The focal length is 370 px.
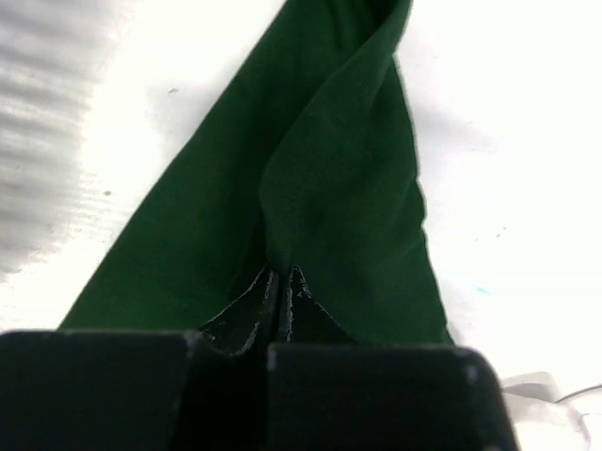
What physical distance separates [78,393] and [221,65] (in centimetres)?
12.9

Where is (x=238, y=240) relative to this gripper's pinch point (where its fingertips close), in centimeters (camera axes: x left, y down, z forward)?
(1.9, -1.3, 0.4)

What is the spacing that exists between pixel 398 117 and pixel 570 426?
235mm

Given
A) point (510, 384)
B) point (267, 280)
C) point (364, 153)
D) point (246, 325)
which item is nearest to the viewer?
point (246, 325)

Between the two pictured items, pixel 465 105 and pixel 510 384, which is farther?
pixel 510 384

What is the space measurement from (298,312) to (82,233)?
9.2 cm

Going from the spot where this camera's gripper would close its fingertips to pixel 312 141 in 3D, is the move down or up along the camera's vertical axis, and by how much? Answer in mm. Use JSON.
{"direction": "up", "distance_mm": 53}

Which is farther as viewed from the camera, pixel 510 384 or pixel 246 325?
pixel 510 384

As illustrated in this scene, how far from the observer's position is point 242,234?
153 millimetres

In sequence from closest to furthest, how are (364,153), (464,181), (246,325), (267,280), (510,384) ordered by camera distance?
(246,325), (267,280), (364,153), (464,181), (510,384)

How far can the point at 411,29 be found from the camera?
154 millimetres

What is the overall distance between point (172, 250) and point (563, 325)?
23.8 centimetres

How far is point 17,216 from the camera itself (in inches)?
5.03

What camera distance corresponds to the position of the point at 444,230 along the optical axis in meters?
0.184

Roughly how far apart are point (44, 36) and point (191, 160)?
0.060 m

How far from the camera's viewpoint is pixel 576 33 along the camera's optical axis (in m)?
0.180

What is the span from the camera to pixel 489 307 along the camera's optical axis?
0.206 m

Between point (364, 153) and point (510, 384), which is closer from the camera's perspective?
point (364, 153)

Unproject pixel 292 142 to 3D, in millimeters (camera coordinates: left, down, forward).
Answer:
(3, -35, 149)

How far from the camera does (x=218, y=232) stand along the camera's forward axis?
14.9 centimetres

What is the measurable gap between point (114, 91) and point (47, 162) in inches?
1.33

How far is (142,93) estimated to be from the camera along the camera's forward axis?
0.428 ft

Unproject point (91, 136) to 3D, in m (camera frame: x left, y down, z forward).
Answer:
(0.073, -0.032, 0.129)

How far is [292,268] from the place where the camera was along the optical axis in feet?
0.457

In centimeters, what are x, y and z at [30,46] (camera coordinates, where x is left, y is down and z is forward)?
(8.8, -5.9, 11.9)

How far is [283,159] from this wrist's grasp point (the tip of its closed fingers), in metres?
0.046

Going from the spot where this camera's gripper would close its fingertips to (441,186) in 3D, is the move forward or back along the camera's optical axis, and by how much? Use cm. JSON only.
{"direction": "forward", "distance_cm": 2.8}
